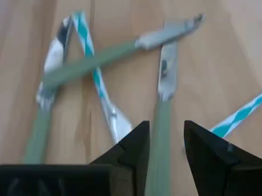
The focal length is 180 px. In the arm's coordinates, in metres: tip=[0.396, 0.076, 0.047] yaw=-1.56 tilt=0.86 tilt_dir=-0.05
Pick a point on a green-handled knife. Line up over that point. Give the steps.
Green-handled knife: at (161, 137)
Going straight down, the gripper lands at: (156, 147)
Offset right in the image ≈ 0.005 m
Offset up in the image ≈ 0.009 m
Image right, in the arm's axes = (cos(yaw), sin(yaw)) = (cos(-1.56), sin(-1.56)) = (0.011, -1.000)
Image up, in the arm's axes = (-sin(yaw), cos(yaw)) = (1.000, 0.011)
Move = offset right * image right + offset up * image up = 0.005 * (0.011, -1.000) + 0.009 * (1.000, 0.011) = (0.009, -0.005) m
Target = tip + move = (0.396, 0.076) + (0.009, -0.005) = (0.405, 0.071) m
Length of the move = sqrt(0.009^2 + (-0.005)^2) = 0.010 m
Already lined up (within 0.02 m)? 0.010 < 0.02, so yes
